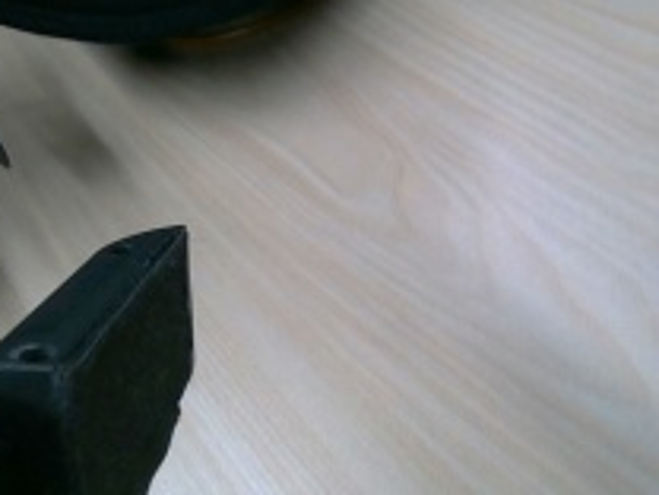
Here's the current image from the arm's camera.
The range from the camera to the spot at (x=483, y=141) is 9.6 inches.
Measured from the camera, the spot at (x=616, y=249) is 8.2 inches away.
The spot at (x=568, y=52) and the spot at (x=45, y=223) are 9.3 inches apart.
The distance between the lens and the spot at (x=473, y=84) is 10.2 inches.
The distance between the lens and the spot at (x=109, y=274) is 3.3 inches.
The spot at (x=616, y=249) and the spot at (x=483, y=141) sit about 2.5 inches from each other.
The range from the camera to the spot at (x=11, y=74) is 15.3 inches.
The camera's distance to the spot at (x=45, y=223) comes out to 12.5 inches.
